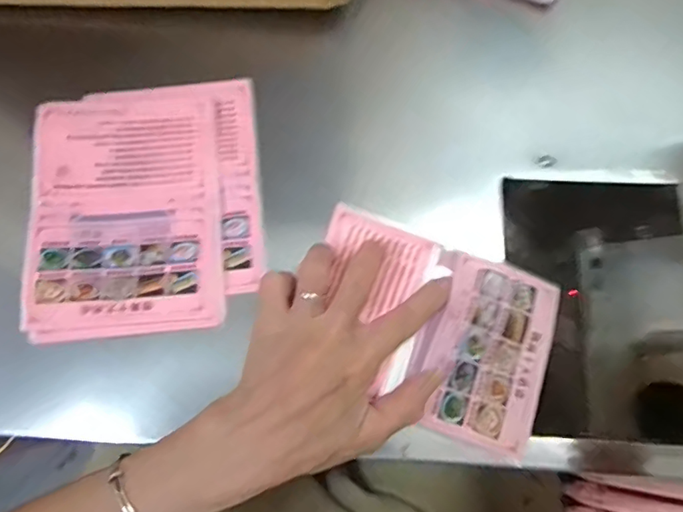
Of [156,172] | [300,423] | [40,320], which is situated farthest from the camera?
[156,172]

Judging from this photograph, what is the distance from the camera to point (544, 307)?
35.5 cm

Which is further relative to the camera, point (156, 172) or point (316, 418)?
point (156, 172)

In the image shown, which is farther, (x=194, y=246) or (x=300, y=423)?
(x=194, y=246)

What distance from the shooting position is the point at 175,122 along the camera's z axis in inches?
15.16

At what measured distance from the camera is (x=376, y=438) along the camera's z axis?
31.1 centimetres

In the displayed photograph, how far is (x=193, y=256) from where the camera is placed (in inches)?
14.11

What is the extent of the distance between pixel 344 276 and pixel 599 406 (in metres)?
0.31

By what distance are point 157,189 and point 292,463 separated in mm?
207

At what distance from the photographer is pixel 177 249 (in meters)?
0.36

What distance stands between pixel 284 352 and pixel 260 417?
39mm

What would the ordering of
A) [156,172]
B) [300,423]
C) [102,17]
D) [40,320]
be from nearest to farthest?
[300,423]
[40,320]
[156,172]
[102,17]

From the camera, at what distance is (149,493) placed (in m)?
0.30

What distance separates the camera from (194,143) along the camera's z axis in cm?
38.2

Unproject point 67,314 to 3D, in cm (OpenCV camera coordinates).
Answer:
(-17.7, 3.8, 34.4)

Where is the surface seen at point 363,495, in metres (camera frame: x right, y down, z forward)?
(0.020, 0.222, 0.492)

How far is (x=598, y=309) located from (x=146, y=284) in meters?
0.41

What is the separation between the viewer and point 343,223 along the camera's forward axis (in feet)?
1.20

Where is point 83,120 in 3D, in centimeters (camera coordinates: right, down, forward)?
(-18.6, -9.8, 38.4)

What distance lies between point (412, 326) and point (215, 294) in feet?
0.43

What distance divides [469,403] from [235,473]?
14.7 centimetres

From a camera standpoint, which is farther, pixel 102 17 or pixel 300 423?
pixel 102 17

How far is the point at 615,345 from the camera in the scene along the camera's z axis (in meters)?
0.50
